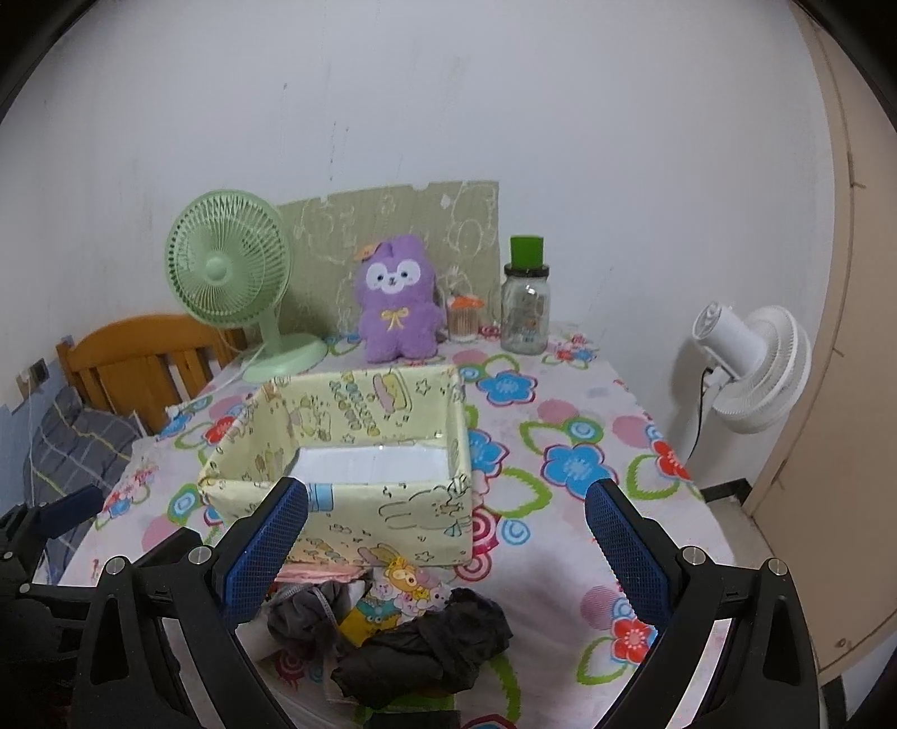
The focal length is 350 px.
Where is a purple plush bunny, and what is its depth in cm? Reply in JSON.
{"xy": [400, 322], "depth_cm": 52.7}
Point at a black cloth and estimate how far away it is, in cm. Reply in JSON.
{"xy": [437, 651], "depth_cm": 14.4}
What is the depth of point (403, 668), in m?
0.134
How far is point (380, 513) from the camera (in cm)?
19.7
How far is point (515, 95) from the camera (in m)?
0.443
